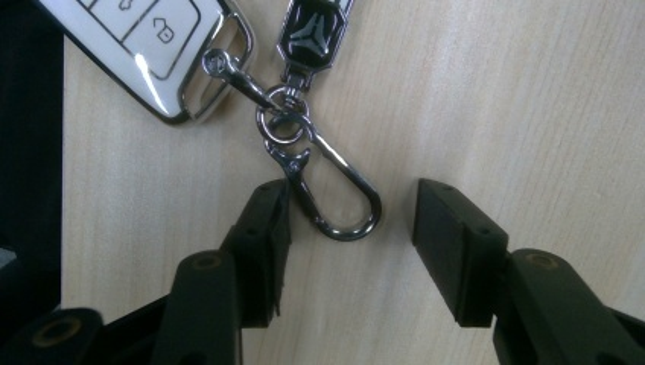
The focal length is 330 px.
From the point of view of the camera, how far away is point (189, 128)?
103 mm

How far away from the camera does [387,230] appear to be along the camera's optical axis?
0.111m

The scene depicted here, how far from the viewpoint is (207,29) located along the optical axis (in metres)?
0.083

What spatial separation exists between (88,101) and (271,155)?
60 millimetres

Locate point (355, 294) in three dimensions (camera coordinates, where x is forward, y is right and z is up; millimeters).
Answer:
(118, 12, -40)

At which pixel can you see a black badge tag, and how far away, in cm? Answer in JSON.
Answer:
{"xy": [312, 29], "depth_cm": 8.4}

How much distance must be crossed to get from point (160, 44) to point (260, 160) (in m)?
0.042

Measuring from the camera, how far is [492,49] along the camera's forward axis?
9.4cm

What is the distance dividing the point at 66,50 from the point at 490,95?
0.128 m

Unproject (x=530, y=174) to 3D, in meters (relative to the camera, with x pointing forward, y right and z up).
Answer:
(0.104, 0.066, 0.003)

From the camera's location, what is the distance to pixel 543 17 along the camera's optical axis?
9.2 centimetres

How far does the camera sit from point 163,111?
0.088 meters

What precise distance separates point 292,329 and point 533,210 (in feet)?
0.305

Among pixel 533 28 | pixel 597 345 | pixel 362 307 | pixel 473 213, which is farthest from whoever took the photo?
pixel 362 307

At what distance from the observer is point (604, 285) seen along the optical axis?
113 mm

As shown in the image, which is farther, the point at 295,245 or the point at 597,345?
the point at 295,245

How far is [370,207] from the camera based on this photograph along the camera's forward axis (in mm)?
108

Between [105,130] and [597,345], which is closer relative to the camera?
[597,345]
